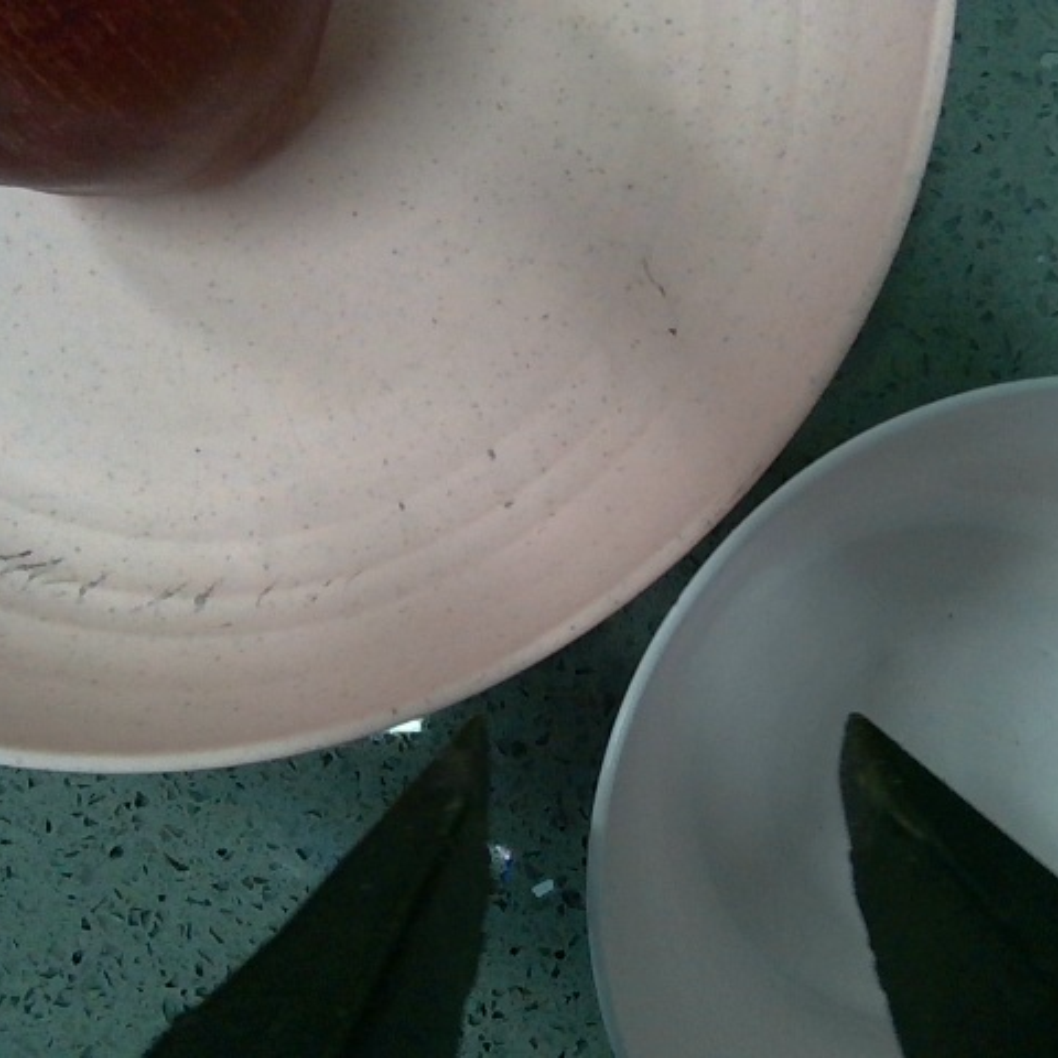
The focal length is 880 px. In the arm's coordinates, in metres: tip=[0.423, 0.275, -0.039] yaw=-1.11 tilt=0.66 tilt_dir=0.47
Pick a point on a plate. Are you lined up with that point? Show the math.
Plate: pixel (278, 457)
Spot straight below the gripper: (639, 730)
Error right in the image ≈ -0.058 m
Error up in the image ≈ 0.041 m
Image right, in the arm's axes = (cos(yaw), sin(yaw)) = (cos(-1.11), sin(-1.11)) = (0.445, -0.896)
Image up, in the arm's axes = (-sin(yaw), cos(yaw)) = (0.896, 0.445)
Move = error right × image right + error up × image up = -0.058 × (0.445, -0.896) + 0.041 × (0.896, 0.445) = (0.011, 0.070) m
Goal = tip + move = (0.423, 0.275) + (0.011, 0.070) = (0.434, 0.345) m
Distance to move = √(0.011² + 0.070²) = 0.071 m
Lined up (within 0.02 m)? 0.071 ≥ 0.02, so no
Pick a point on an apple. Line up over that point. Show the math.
Apple: pixel (82, 98)
Spot straight below the gripper: (639, 730)
Error right in the image ≈ -0.061 m
Error up in the image ≈ 0.066 m
Image right, in the arm's axes = (cos(yaw), sin(yaw)) = (cos(-1.11), sin(-1.11)) = (0.445, -0.896)
Image up, in the arm's axes = (-sin(yaw), cos(yaw)) = (0.896, 0.445)
Move = error right × image right + error up × image up = -0.061 × (0.445, -0.896) + 0.066 × (0.896, 0.445) = (0.032, 0.084) m
Goal = tip + move = (0.423, 0.275) + (0.032, 0.084) = (0.455, 0.359) m
Distance to move = √(0.032² + 0.084²) = 0.090 m
Lined up before moving (within 0.02 m)? 0.090 ≥ 0.02, so no
